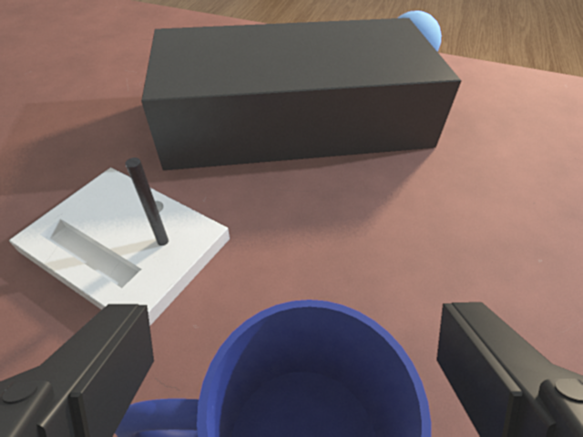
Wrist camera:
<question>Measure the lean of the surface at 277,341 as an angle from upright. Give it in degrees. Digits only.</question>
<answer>0</answer>
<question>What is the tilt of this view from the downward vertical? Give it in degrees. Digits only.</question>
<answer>41</answer>
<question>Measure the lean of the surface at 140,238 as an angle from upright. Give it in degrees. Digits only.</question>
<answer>90</answer>
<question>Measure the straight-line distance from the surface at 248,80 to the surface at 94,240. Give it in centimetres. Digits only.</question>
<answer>15</answer>
